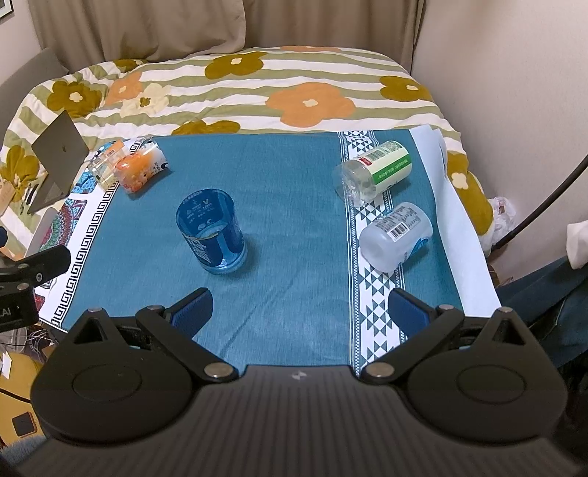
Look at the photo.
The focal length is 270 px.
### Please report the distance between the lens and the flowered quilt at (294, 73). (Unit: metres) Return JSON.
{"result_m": 0.955}

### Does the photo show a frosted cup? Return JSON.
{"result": true}

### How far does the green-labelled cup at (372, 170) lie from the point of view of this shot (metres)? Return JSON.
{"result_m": 0.341}

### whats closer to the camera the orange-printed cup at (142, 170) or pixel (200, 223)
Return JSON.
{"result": "pixel (200, 223)"}

